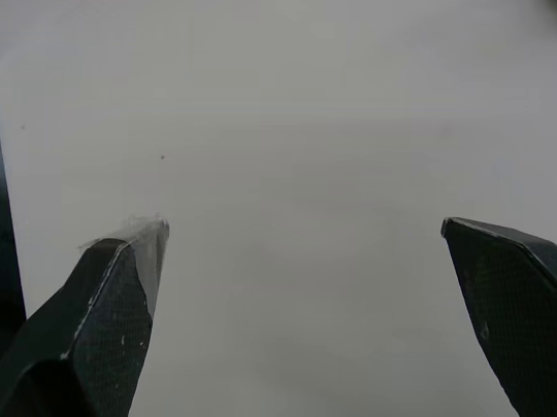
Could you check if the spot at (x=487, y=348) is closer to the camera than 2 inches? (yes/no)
no
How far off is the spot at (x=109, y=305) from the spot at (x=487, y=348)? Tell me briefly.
The distance is about 2.8 inches.
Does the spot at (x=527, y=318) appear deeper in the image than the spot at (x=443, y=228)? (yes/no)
no
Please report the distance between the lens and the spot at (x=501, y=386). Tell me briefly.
Approximately 3.0 inches.
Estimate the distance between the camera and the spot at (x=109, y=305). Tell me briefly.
It's about 2.6 inches away.
